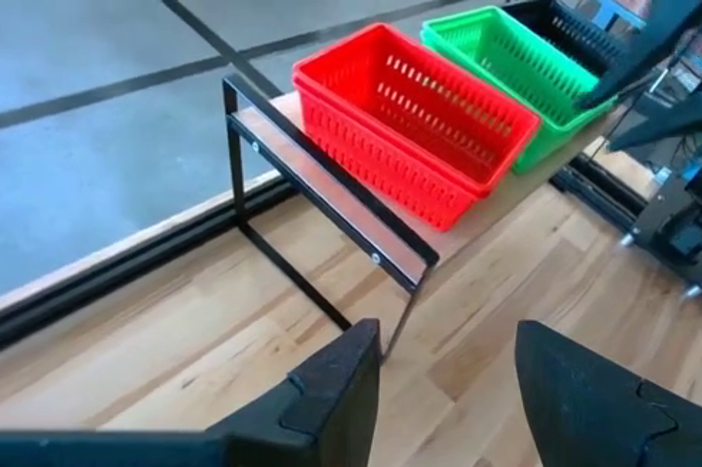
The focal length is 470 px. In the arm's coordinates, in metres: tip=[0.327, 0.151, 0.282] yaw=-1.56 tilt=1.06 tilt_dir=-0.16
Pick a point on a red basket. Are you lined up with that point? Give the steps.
Red basket: pixel (426, 133)
Going straight down, the gripper lands: below the picture
Error right in the picture ≈ 0.035 m
Error up in the picture ≈ 0.265 m
Picture right, in the arm's axes = (cos(yaw), sin(yaw)) = (cos(-1.56), sin(-1.56)) = (0.011, -1.000)
Picture up, in the arm's axes = (-sin(yaw), cos(yaw)) = (1.000, 0.011)
Move = error right × picture right + error up × picture up = 0.035 × (0.011, -1.000) + 0.265 × (1.000, 0.011) = (0.265, -0.032) m
Goal = tip + move = (0.327, 0.151) + (0.265, -0.032) = (0.592, 0.119) m
Distance to move = √(0.265² + (-0.032)²) = 0.267 m
Lined up (within 0.02 m)? 0.267 ≥ 0.02, so no
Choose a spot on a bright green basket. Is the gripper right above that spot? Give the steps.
Bright green basket: pixel (479, 37)
Going straight down, the gripper lands: below the picture
Error right in the picture ≈ 0.085 m
Error up in the picture ≈ 0.409 m
Picture right, in the arm's axes = (cos(yaw), sin(yaw)) = (cos(-1.56), sin(-1.56)) = (0.011, -1.000)
Picture up, in the arm's axes = (-sin(yaw), cos(yaw)) = (1.000, 0.011)
Move = error right × picture right + error up × picture up = 0.085 × (0.011, -1.000) + 0.409 × (1.000, 0.011) = (0.410, -0.081) m
Goal = tip + move = (0.327, 0.151) + (0.410, -0.081) = (0.737, 0.070) m
Distance to move = √(0.410² + (-0.081)²) = 0.418 m
Lined up (within 0.02 m)? 0.418 ≥ 0.02, so no
